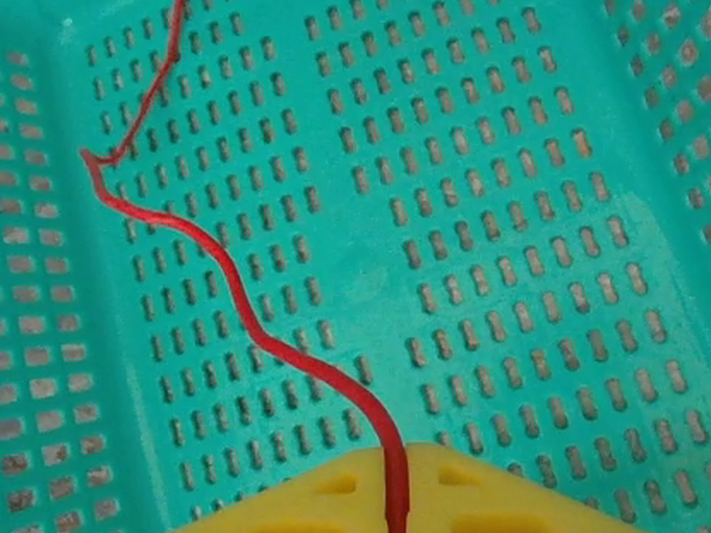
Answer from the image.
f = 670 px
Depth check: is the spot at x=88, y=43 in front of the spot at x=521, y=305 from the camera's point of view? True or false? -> false
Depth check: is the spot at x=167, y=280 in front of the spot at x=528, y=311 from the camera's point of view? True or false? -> false
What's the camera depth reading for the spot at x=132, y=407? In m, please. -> around 0.240 meters
